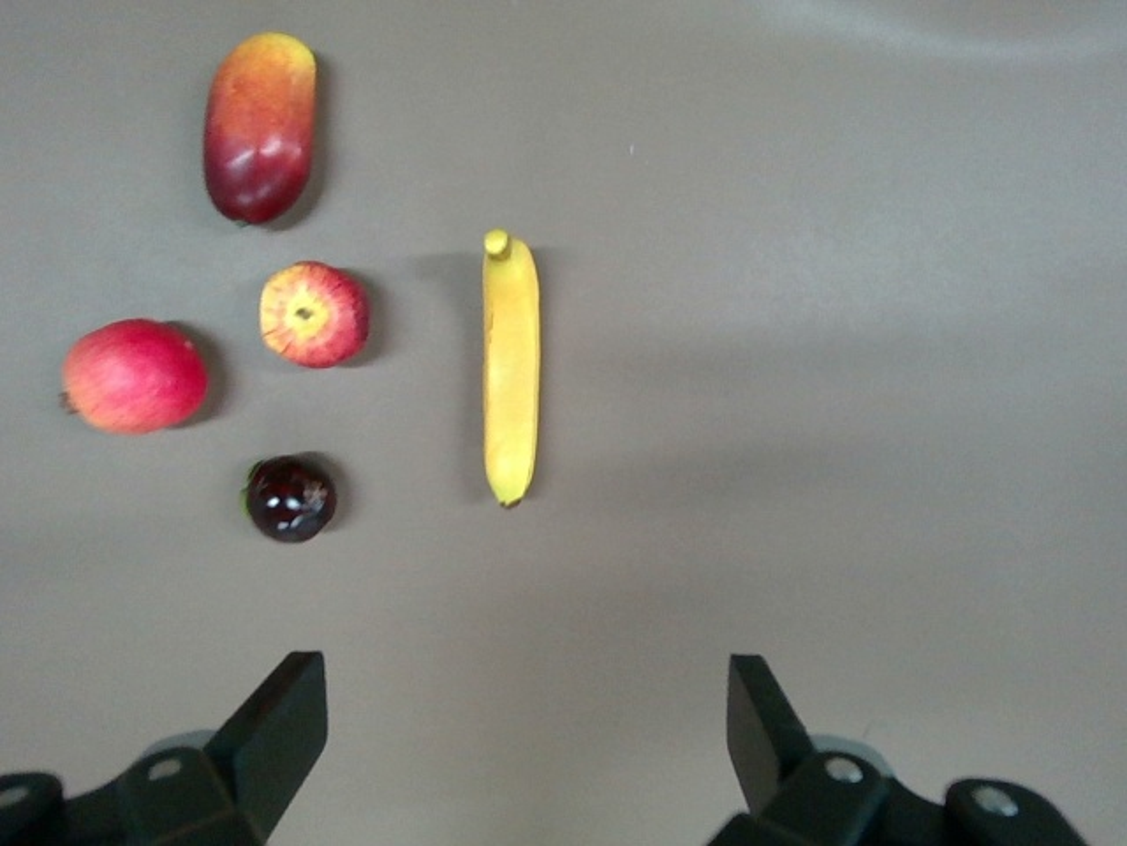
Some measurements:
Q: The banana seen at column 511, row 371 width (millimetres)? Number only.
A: 40
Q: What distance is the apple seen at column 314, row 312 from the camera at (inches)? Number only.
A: 16.9
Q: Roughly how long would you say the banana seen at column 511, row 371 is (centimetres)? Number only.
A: 18.7
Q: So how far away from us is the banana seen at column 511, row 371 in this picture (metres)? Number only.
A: 0.465
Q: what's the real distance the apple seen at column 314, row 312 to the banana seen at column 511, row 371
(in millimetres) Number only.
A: 131
